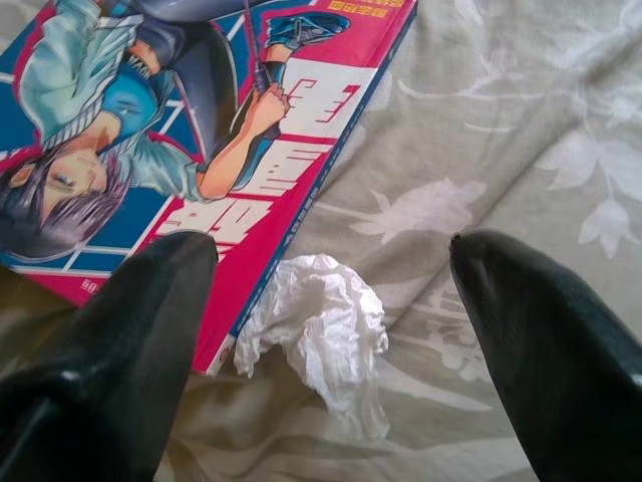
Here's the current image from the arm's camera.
distance camera the comic book at (x=192, y=151)
About 17.2 centimetres.
Report the depth value at the crumpled tissue at (x=318, y=336).
About 16.8 centimetres.
How far is the crumpled tissue at (x=318, y=336) away from the comic book at (x=192, y=151)?
About 9.6 centimetres.
Compute the depth of the point at (x=363, y=429) in camera coordinates.
About 17.1 centimetres.
What's the distance from my viewpoint to the point at (x=594, y=130)?
About 21.1 centimetres.
For the log: distance between the point at (x=143, y=190) and the point at (x=363, y=429)?
About 13.7 centimetres.
Does the point at (x=7, y=323) or the point at (x=474, y=246) sit farther from the camera?
The point at (x=7, y=323).
